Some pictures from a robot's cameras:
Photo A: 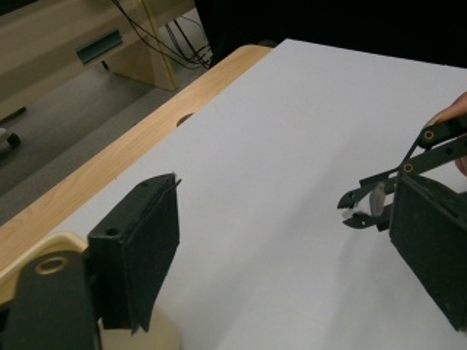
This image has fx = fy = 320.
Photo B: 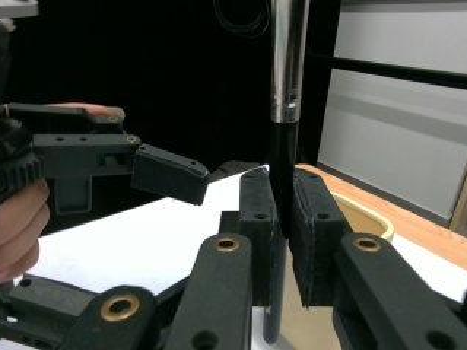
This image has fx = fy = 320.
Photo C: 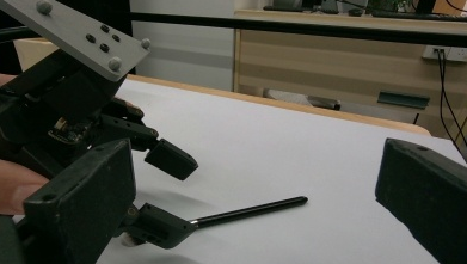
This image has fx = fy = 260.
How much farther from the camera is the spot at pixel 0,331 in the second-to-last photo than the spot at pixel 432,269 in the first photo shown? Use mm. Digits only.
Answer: 20
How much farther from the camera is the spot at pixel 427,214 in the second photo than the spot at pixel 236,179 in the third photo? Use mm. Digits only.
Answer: 1098
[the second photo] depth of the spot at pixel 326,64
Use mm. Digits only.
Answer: 1270
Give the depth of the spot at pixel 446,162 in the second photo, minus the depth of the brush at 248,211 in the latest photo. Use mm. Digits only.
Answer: 1024
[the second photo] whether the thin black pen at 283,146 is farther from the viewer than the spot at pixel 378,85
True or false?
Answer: False.
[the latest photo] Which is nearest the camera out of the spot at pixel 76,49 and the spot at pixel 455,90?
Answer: spot at pixel 76,49
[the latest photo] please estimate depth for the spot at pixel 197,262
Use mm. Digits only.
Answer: 178
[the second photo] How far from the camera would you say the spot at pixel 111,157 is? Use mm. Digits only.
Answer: 170
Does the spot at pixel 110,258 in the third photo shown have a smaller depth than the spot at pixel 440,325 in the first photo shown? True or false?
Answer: True.
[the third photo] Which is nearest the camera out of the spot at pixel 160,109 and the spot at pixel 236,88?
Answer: spot at pixel 160,109
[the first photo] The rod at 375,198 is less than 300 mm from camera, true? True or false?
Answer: True.
